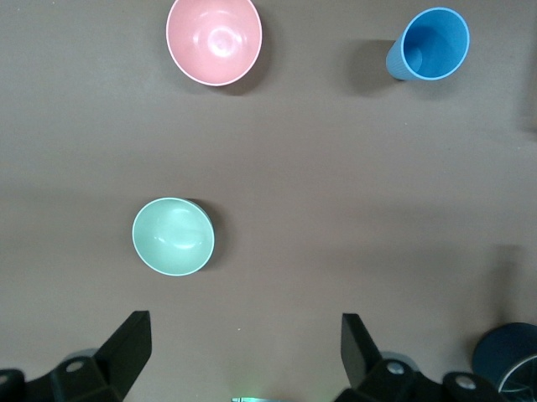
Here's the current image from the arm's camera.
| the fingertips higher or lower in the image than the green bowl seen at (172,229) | Lower. |
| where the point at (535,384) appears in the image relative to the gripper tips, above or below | Below. |
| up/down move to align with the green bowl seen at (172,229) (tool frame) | Down 3.6 cm. |
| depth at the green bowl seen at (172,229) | 57.3 cm. |
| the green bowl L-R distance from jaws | Left 15.9 cm. |
